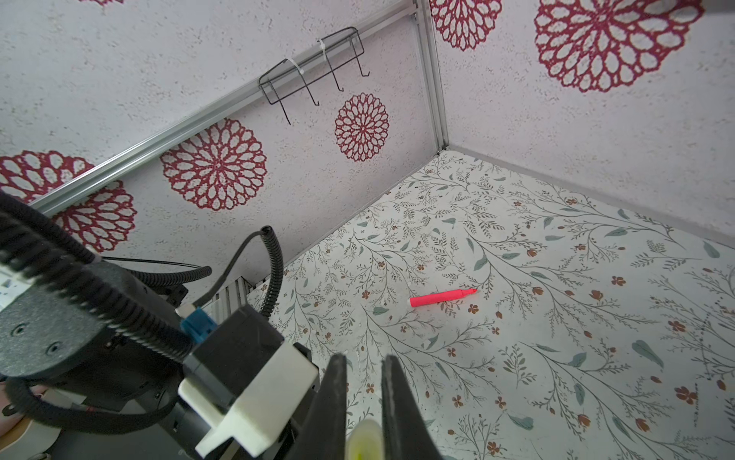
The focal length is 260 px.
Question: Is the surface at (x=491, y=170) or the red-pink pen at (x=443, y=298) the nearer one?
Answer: the red-pink pen at (x=443, y=298)

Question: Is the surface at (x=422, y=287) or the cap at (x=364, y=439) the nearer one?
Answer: the cap at (x=364, y=439)

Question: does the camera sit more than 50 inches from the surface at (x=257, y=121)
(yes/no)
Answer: no

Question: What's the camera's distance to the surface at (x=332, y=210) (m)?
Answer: 0.785 meters

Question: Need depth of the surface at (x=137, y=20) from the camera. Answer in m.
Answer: 0.435 meters

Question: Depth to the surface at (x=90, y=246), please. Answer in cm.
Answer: 53.2 centimeters

